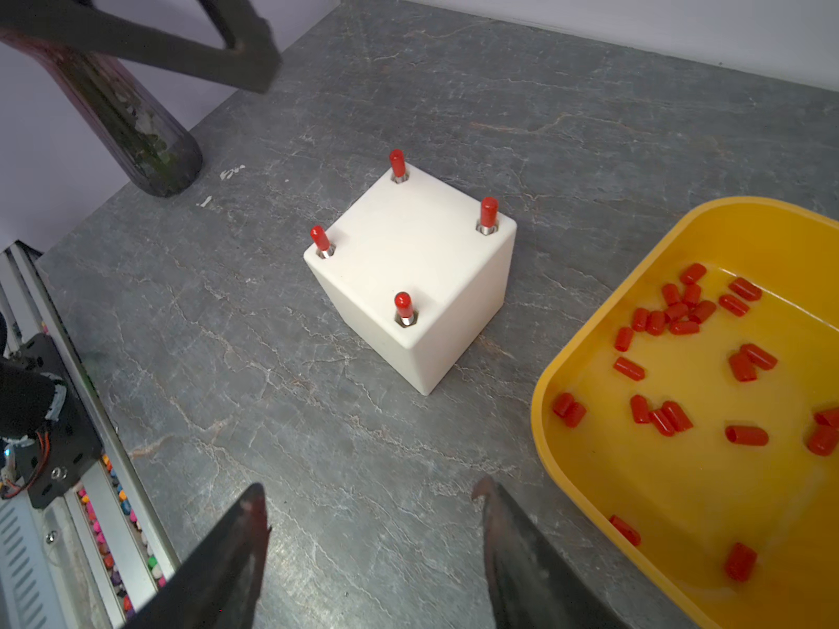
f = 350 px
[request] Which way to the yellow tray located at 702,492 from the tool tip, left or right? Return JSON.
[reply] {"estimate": "right"}
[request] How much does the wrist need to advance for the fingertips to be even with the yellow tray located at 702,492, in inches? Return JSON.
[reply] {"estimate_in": 3.8}
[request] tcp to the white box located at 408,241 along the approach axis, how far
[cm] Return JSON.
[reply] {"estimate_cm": 17.3}
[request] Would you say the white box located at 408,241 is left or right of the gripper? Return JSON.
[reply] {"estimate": "right"}
